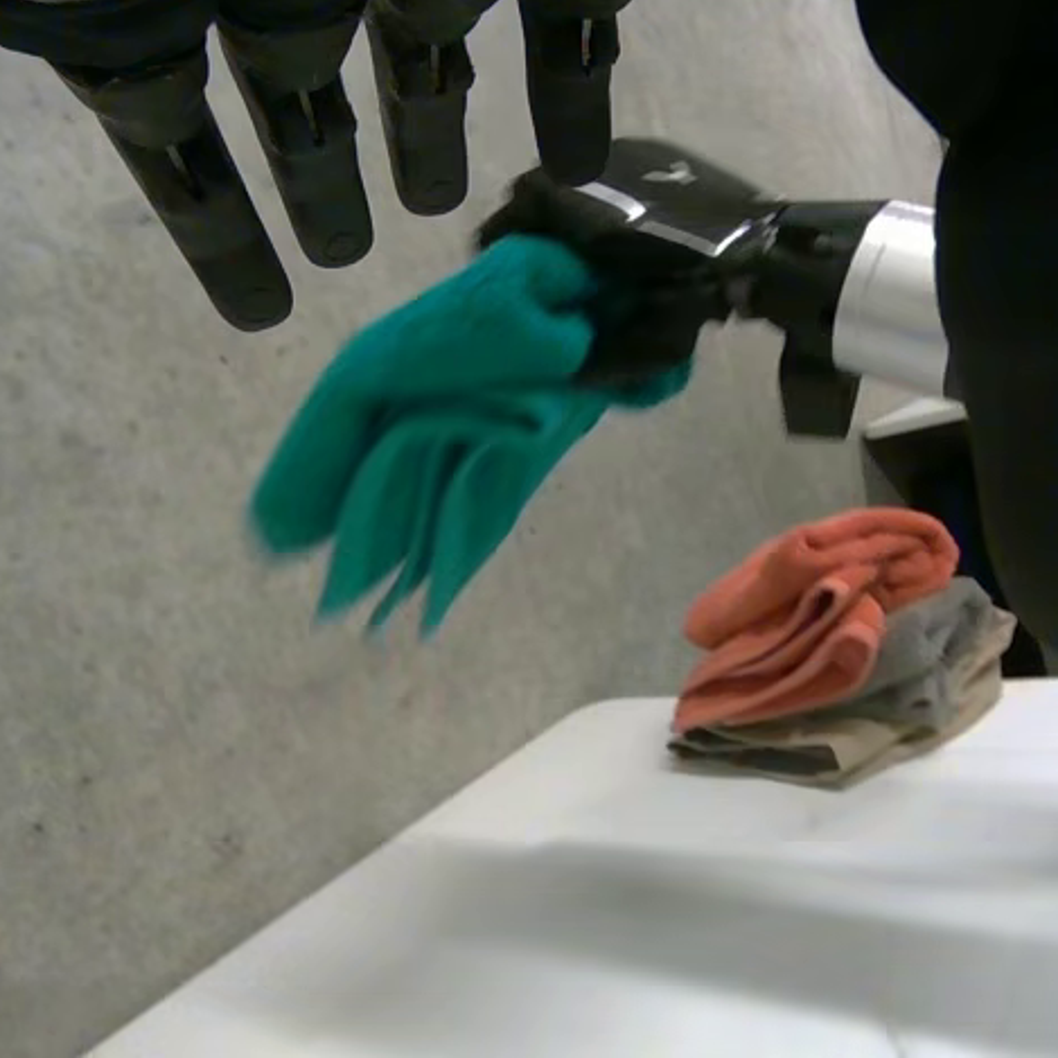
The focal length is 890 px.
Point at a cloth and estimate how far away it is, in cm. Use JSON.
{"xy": [790, 628], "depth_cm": 63.2}
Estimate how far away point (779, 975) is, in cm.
46.1
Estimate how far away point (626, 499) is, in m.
1.142
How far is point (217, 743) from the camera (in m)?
0.690
